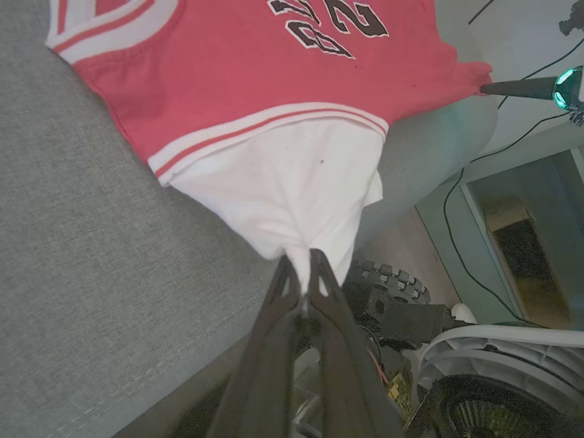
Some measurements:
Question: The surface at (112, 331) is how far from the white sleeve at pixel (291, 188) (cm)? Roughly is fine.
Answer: 12 centimetres

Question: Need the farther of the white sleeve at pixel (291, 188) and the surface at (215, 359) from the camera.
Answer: the surface at (215, 359)

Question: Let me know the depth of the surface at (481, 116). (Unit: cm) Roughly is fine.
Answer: 52 centimetres

